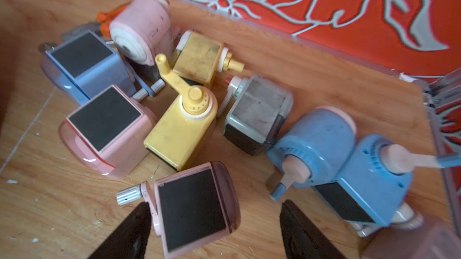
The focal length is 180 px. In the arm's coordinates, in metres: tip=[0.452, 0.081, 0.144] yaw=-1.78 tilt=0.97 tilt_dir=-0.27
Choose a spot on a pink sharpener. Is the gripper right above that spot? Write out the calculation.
Pink sharpener: pixel (193, 207)
Where the gripper would land: (211, 212)
Offset right in the picture ≈ -0.014 m
Offset up in the picture ≈ 0.003 m
Picture right, in the arm's axes = (cos(yaw), sin(yaw)) = (cos(-1.78), sin(-1.78)) = (-0.208, -0.978)
Picture up, in the arm's axes = (-sin(yaw), cos(yaw)) = (0.978, -0.208)
Move = offset right * picture right + offset up * picture up = -0.014 * (-0.208, -0.978) + 0.003 * (0.978, -0.208) = (0.006, 0.013) m
Target = tip + move = (0.452, 0.081) + (0.006, 0.013) = (0.458, 0.094) m
Length of the move = sqrt(0.006^2 + 0.013^2) = 0.014 m
Lined up (within 0.02 m)? 0.014 < 0.02, so yes
